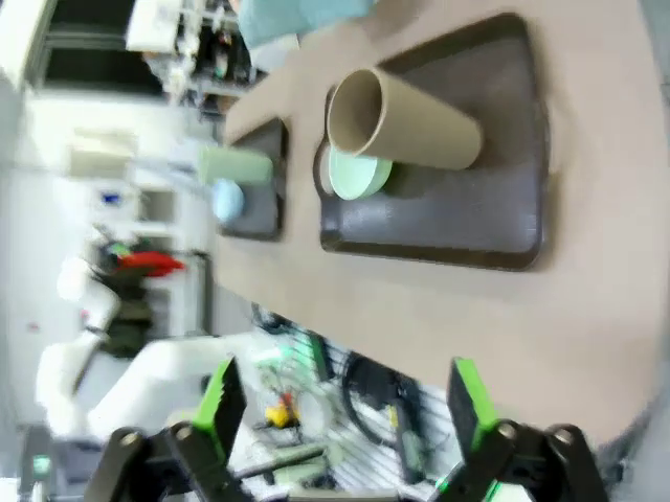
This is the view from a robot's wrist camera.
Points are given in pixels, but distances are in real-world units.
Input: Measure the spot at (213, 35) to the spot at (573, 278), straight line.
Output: About 334.0 cm.
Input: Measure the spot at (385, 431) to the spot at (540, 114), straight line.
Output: About 66.4 cm.
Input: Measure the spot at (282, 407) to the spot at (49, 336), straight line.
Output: About 392.9 cm.
